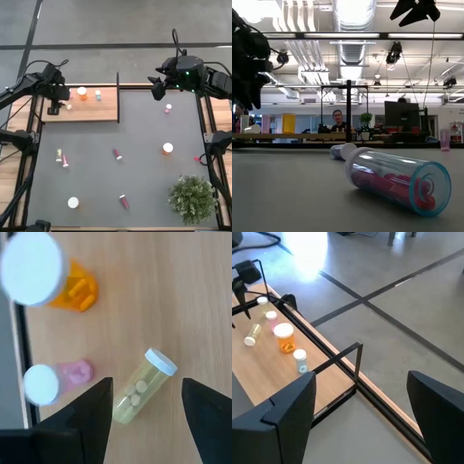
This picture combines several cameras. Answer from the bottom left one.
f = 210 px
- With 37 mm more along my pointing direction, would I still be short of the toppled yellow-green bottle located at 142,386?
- yes
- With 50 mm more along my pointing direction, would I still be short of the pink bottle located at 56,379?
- no
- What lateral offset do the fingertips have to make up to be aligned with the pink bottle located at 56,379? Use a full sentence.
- In the left-right direction, the pink bottle located at 56,379 is displaced from the claw by 5.6 cm left.
